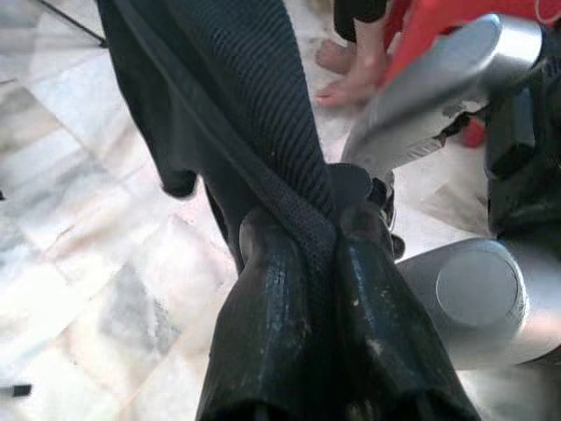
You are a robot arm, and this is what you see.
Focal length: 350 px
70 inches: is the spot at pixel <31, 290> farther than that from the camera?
No
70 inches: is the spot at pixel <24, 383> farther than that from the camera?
No
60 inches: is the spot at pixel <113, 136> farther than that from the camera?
No
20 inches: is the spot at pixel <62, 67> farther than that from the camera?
Yes
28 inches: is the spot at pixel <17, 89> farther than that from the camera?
Yes
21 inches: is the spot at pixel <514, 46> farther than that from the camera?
No
